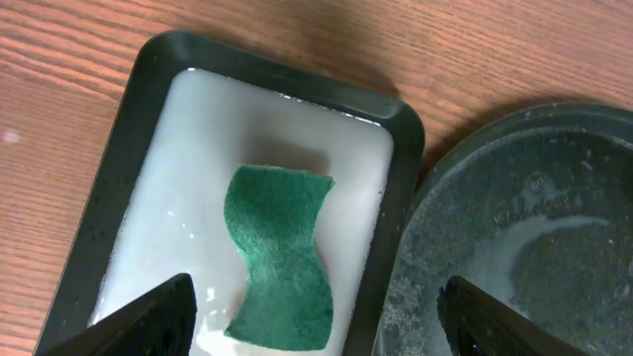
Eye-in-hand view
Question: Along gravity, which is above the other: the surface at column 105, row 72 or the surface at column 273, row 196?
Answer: The surface at column 273, row 196.

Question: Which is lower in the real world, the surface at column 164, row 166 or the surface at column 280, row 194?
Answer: The surface at column 164, row 166.

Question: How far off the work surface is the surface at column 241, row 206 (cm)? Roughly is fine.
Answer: 3 centimeters.

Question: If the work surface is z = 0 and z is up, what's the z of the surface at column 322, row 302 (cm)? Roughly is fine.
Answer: 3 centimeters.

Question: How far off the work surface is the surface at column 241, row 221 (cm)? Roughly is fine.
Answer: 3 centimeters.

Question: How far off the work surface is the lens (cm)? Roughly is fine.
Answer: 24 centimeters.

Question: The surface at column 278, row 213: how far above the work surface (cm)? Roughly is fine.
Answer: 3 centimeters.

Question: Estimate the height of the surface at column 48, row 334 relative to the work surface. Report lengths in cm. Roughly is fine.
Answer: 3 centimeters.

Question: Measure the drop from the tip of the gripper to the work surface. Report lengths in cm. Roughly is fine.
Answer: 14 centimeters.

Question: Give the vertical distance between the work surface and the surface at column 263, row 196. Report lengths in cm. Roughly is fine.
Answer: 3 centimeters.

